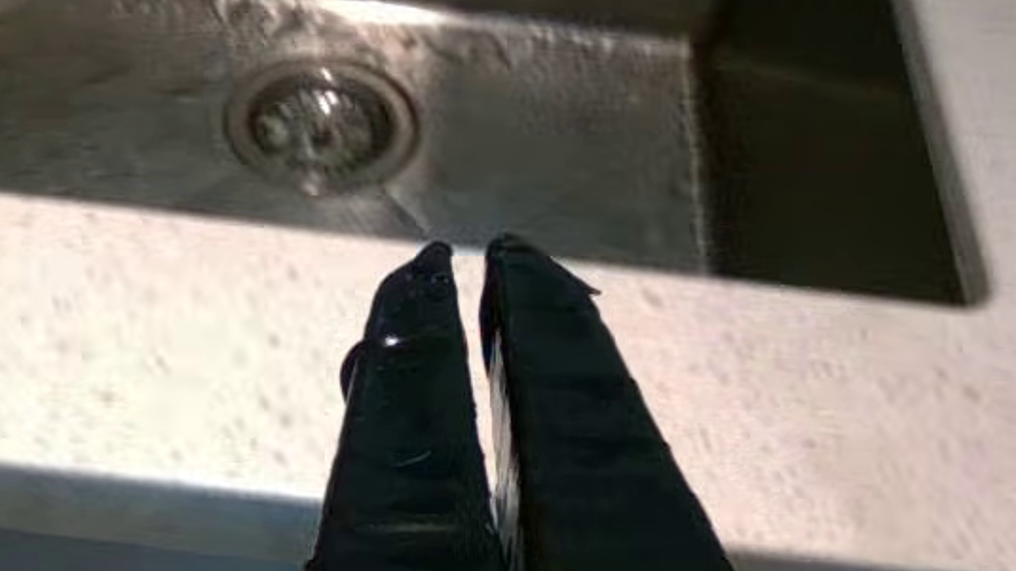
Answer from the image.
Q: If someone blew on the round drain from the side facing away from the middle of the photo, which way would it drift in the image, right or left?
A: right
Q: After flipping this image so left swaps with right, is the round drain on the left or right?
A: right
